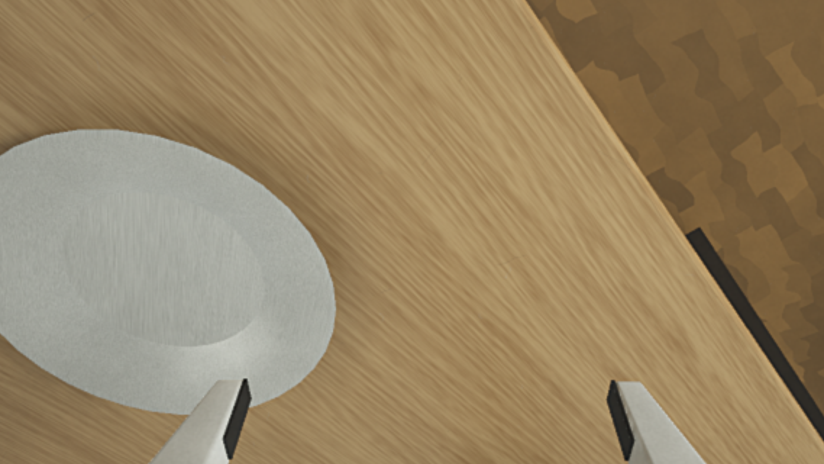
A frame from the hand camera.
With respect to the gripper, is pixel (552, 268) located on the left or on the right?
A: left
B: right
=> B: right
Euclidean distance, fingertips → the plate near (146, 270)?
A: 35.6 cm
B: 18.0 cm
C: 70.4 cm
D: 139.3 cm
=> B: 18.0 cm
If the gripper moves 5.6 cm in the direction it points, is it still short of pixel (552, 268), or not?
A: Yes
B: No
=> A: Yes
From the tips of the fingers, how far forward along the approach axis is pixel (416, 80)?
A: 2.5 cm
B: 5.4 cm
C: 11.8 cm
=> C: 11.8 cm
